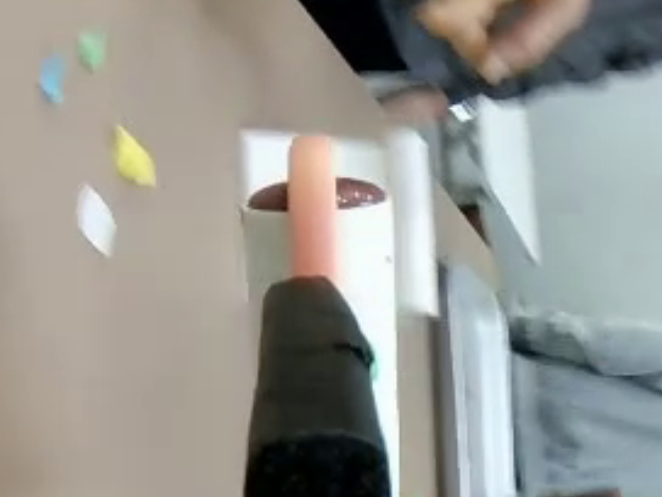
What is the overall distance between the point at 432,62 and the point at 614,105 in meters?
3.011

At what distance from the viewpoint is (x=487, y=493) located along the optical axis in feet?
3.479

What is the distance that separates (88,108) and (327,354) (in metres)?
0.267

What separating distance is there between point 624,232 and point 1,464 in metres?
4.312

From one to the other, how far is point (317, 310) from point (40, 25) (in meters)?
0.246

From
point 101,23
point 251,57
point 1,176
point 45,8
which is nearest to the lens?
point 1,176

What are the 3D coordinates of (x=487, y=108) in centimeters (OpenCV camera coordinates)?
(28.4, -25.8, 157.1)

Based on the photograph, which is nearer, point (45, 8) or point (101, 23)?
point (45, 8)

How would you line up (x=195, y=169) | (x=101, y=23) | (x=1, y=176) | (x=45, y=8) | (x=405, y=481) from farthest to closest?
(x=405, y=481) → (x=195, y=169) → (x=101, y=23) → (x=45, y=8) → (x=1, y=176)

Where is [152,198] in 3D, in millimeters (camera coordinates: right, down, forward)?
(-84, -24, 409)

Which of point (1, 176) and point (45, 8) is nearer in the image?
point (1, 176)

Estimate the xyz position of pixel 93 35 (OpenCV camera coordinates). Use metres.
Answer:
(-0.105, -0.096, 0.375)

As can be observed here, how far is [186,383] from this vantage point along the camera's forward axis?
0.417 m

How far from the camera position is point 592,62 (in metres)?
0.920

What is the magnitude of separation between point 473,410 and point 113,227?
749mm

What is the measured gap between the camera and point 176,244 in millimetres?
425

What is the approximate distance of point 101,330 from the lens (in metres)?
0.356

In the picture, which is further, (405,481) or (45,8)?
(405,481)

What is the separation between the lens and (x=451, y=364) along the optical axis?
89.5 cm

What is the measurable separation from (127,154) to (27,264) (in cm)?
9.2

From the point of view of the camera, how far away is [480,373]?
43.16 inches

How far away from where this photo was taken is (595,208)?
4.377m

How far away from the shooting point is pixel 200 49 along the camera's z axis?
1.565ft
